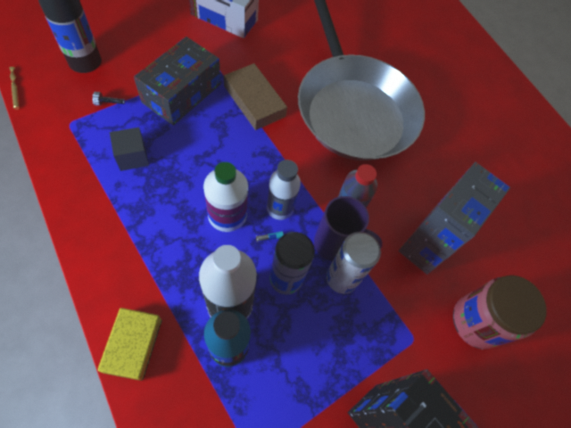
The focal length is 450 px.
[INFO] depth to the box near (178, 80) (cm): 78
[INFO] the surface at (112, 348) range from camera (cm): 62
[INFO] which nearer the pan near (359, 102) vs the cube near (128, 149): cube
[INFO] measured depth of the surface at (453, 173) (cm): 83
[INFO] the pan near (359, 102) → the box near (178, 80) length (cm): 34
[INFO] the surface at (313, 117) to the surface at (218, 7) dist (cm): 29
